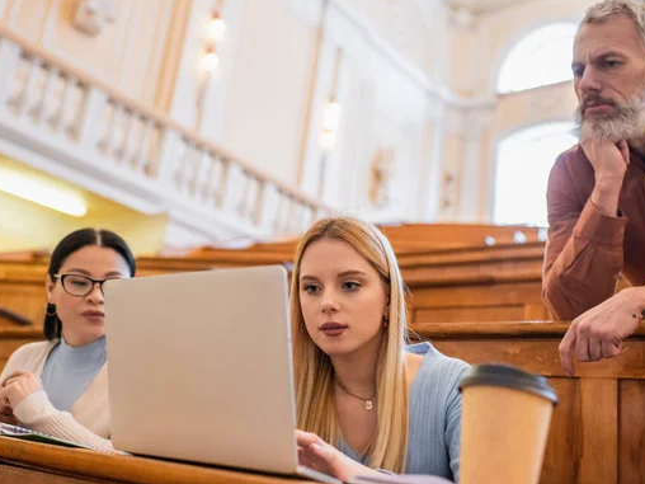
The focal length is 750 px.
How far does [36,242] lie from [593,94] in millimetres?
3930

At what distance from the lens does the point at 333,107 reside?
246 inches

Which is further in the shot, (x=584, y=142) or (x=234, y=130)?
(x=234, y=130)

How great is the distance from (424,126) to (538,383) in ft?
23.2

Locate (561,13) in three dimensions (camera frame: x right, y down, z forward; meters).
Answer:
(2.15, -2.05, 6.69)

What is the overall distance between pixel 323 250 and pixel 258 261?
68.0 inches

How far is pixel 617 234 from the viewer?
1099 millimetres

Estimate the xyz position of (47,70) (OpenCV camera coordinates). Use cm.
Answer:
(-137, -86, 376)

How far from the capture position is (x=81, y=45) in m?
4.50

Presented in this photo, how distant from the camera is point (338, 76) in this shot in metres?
6.40

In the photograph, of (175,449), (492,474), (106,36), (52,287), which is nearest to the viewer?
(492,474)

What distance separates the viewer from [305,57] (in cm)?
615

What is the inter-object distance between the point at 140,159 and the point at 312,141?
2.17 meters

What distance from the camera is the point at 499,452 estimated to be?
1.93ft

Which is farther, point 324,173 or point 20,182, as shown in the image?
point 324,173

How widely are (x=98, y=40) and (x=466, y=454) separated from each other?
176 inches

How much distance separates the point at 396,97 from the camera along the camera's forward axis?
7.19 metres

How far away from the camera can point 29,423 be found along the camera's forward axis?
1.12 meters

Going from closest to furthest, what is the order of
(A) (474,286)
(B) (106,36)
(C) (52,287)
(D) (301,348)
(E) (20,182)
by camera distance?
(D) (301,348), (C) (52,287), (A) (474,286), (E) (20,182), (B) (106,36)

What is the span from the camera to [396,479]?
0.60m

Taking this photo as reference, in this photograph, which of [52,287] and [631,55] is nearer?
[631,55]

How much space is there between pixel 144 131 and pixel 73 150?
52 centimetres

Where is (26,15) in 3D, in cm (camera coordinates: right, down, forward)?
(-166, -127, 423)
